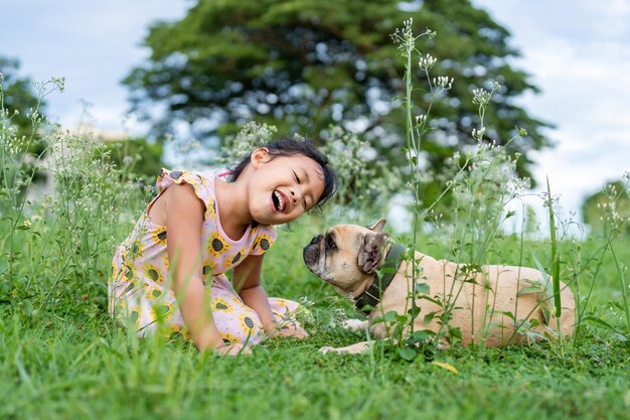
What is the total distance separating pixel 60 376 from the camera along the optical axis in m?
2.48

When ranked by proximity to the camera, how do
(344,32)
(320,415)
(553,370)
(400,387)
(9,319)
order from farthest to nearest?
(344,32) → (9,319) → (553,370) → (400,387) → (320,415)

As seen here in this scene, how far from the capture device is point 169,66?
2781 cm

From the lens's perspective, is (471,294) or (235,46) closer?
(471,294)

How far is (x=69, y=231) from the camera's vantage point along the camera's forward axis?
377cm

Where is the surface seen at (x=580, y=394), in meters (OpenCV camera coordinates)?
(1.00, 0.69, 2.50)

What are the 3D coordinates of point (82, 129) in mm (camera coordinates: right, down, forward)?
(-1995, -689, 5688)

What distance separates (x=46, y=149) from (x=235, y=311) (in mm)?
1461

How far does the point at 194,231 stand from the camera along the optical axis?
3627mm

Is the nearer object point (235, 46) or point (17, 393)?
point (17, 393)

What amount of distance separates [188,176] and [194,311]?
0.81m

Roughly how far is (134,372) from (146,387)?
8cm

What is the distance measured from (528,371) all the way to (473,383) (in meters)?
0.58

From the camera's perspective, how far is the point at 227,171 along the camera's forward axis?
4.29m

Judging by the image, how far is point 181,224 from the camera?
3.62 metres

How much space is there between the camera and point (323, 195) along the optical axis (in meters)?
4.01

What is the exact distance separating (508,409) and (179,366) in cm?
123

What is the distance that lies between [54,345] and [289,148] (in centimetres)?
180

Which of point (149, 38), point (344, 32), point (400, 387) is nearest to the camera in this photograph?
point (400, 387)

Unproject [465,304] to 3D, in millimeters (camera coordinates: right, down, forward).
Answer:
(826, 519, 3646)

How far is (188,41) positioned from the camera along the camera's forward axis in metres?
26.5

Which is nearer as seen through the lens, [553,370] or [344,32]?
[553,370]

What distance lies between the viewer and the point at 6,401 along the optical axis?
7.04 ft
